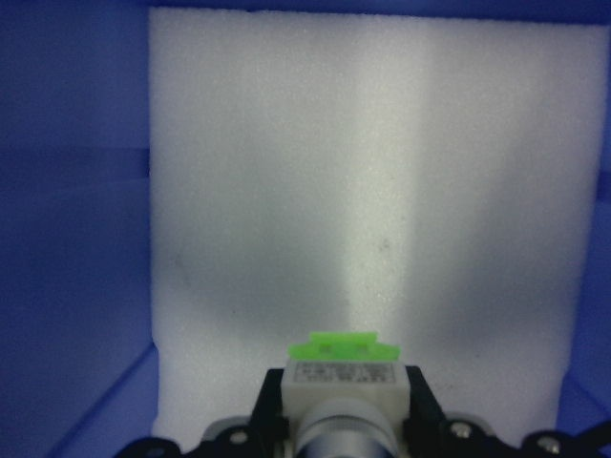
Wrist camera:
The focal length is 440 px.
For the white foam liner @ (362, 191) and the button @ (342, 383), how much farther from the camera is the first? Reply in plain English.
My estimate is 5.8 centimeters.
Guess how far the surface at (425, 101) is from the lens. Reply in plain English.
Around 18.5 centimeters.
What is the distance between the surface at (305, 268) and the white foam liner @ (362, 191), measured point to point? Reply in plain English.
Estimated: 4.3 centimeters.
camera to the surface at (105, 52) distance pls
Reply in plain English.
15.9 centimeters, roughly.
